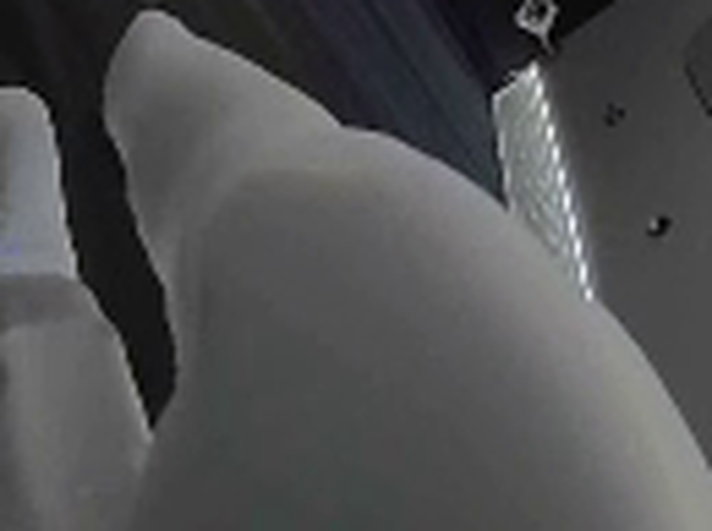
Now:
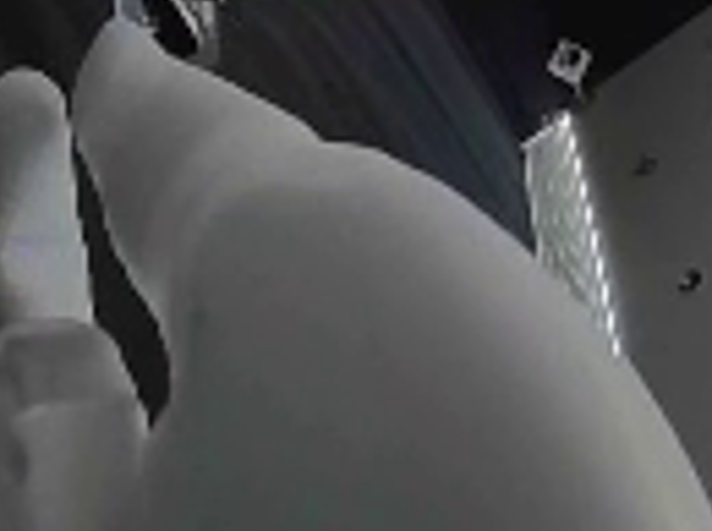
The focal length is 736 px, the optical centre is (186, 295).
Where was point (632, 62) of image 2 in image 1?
[599, 14]
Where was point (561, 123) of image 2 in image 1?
[528, 73]
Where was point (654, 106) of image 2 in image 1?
[621, 56]
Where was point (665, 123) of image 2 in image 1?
[632, 72]
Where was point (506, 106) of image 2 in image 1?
[473, 58]
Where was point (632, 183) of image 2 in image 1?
[601, 132]
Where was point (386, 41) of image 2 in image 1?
out of view
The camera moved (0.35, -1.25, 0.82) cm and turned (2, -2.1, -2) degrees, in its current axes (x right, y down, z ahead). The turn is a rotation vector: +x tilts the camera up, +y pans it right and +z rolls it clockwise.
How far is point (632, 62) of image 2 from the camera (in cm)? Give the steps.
Match in image 1: (599, 14)
Lens distortion: too large to triangulate
Depth ≈ 253.2 cm
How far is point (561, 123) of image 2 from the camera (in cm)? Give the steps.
Match in image 1: (528, 73)
Lens distortion: too large to triangulate
Depth ≈ 271.4 cm
